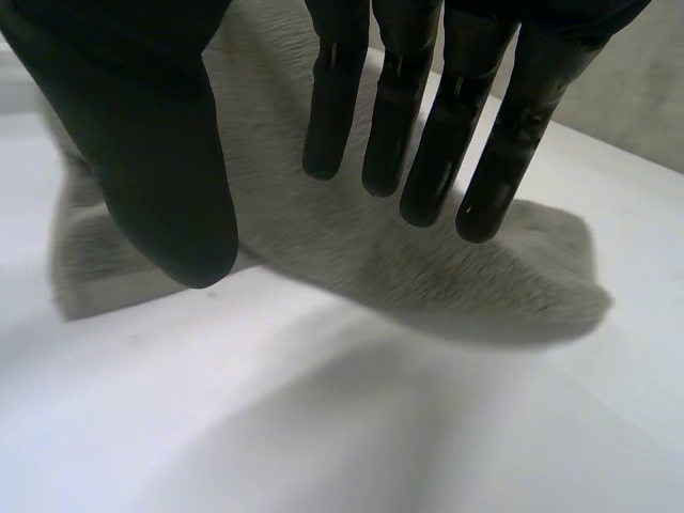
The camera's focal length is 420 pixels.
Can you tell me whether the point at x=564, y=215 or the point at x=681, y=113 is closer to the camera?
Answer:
The point at x=564, y=215.
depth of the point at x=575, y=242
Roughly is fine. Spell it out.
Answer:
Thirty-eight centimetres.
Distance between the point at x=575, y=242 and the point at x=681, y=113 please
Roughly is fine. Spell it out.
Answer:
Thirty-eight centimetres.
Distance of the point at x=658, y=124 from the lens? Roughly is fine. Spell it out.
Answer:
Sixty centimetres.
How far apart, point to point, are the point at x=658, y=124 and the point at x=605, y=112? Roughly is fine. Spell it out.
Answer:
Seven centimetres.
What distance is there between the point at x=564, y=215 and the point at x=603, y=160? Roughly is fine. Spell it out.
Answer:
Twenty-four centimetres.
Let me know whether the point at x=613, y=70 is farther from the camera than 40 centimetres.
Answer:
Yes.
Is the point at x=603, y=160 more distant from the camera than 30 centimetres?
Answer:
Yes.
